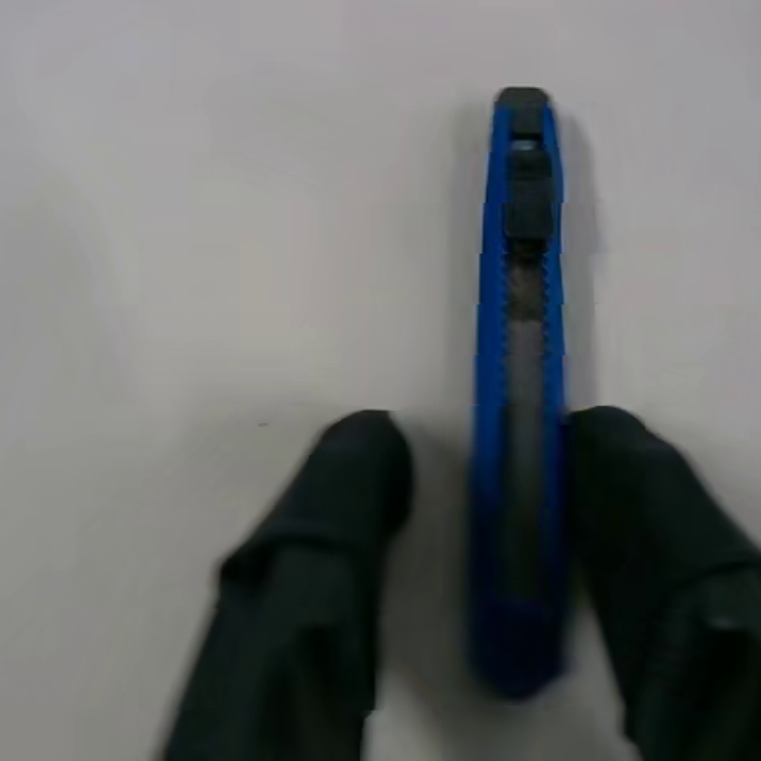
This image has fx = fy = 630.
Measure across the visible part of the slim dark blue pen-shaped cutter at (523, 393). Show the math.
Physical span ~ 1.5 cm
Endpoints: (476, 393), (562, 393)
Apparent span = 562 - 476 = 86 px
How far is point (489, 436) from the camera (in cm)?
10.6
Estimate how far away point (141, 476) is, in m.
0.11
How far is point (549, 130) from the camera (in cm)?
13.8
